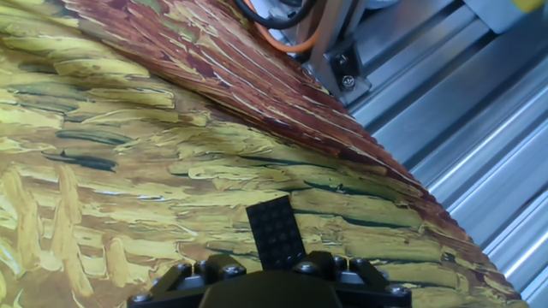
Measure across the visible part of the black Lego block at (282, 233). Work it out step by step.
Real size ≈ 3.0 cm
Endpoints: (255, 242), (298, 229)
Apparent size = sqrt((298 - 255)^2 + (242 - 229)^2) = 45 px
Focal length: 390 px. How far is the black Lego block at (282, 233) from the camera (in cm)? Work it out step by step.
Distance = focal length * real size / apparent size = 390 * 3.0 / 45 = 26.0 cm
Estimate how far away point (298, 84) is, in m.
0.29
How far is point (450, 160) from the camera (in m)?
0.29
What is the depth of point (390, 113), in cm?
29.4
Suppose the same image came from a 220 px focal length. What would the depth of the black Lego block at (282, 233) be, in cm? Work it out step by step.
Distance = focal length * real size / apparent size = 220 * 3.0 / 45 = 14.7 cm
